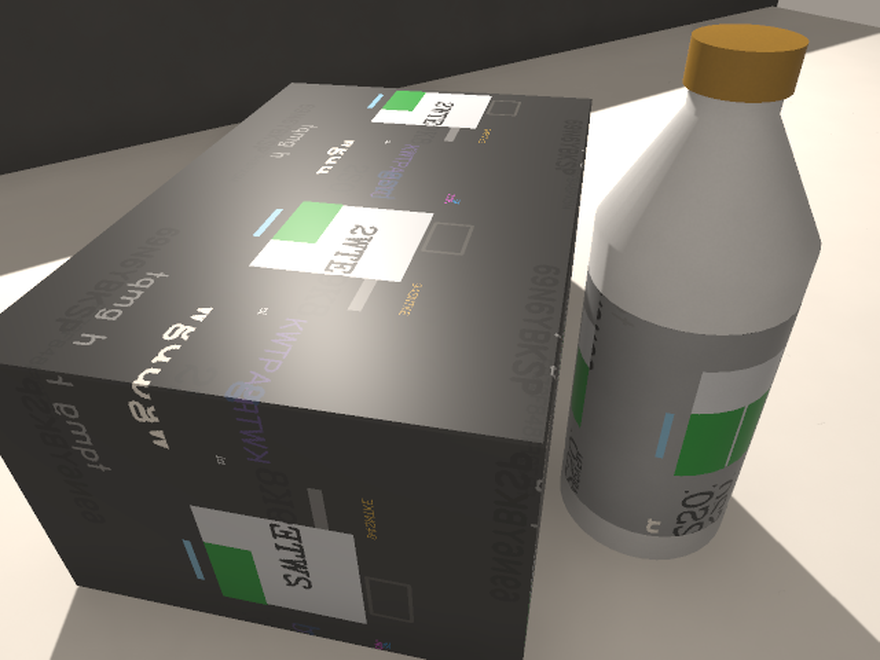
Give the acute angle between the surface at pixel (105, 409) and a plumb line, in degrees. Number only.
0
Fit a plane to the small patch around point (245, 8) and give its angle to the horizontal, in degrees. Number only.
90
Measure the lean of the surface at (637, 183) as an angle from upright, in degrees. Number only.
30
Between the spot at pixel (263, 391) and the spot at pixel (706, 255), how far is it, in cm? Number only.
12.9
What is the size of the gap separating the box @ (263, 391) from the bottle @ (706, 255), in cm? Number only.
0.6
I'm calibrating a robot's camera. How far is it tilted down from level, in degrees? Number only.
37
